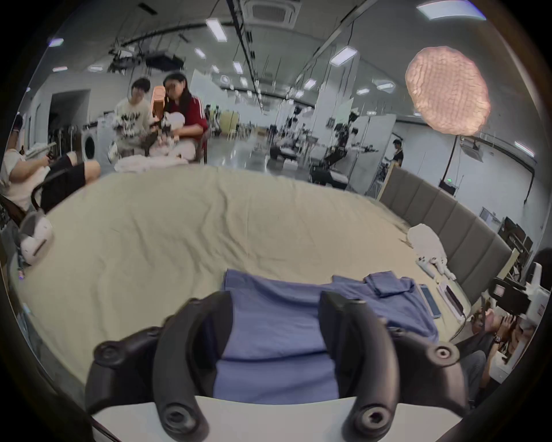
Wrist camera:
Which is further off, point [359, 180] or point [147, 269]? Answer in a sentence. Of the pair point [359, 180] and point [147, 269], the one farther out is point [359, 180].
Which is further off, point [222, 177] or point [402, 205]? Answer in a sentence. Of the pair point [222, 177] and point [402, 205], the one farther out is point [402, 205].
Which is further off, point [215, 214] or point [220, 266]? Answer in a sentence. Of the pair point [215, 214] and point [220, 266], the one farther out is point [215, 214].
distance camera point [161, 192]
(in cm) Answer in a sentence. From the lens, point [161, 192] is about 54.9 cm away.
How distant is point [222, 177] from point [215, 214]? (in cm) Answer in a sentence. A straight line from point [215, 214] to point [222, 177] would be 38.1 cm long.
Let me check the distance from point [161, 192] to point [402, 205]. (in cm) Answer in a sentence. Taking depth into account, point [161, 192] and point [402, 205] are 146.5 cm apart.
